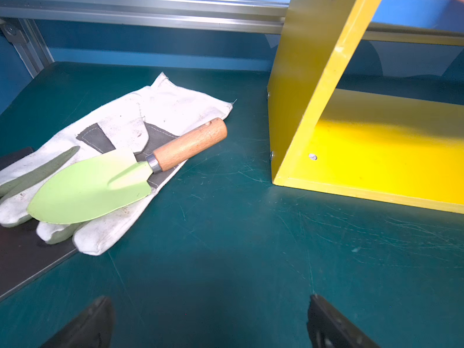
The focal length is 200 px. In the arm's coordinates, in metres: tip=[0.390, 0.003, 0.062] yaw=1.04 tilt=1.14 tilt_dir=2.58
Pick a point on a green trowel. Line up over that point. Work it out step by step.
Green trowel: at (102, 183)
Going straight down, the gripper lands at: (206, 317)
Gap right in the image ≈ -0.099 m
Gap up in the image ≈ 0.098 m
Image right, in the arm's axes = (cos(yaw), sin(yaw)) = (cos(1.04), sin(1.04)) = (0.506, 0.862)
Image up, in the arm's axes = (-sin(yaw), cos(yaw)) = (-0.862, 0.506)
Move = gap right × image right + gap up × image up = -0.099 × (0.506, 0.862) + 0.098 × (-0.862, 0.506) = (-0.135, -0.036) m
Target = tip + move = (0.390, 0.003) + (-0.135, -0.036) = (0.255, -0.033) m
Distance to move = √((-0.135)² + (-0.036)²) = 0.140 m
Already lined up (within 0.02 m)? 0.140 ≥ 0.02, so no
